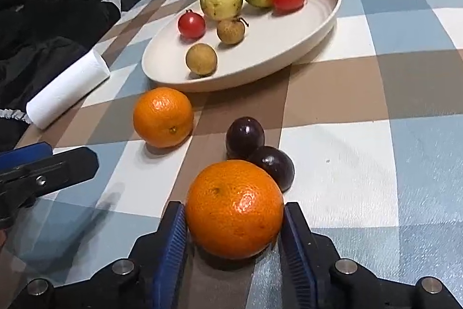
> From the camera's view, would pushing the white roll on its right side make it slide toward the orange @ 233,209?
no
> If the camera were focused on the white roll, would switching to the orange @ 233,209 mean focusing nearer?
yes
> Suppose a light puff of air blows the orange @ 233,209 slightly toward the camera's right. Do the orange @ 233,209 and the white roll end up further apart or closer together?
further apart
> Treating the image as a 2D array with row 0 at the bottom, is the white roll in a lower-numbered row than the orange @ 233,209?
no
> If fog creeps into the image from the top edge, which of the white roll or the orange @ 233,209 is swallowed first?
the white roll
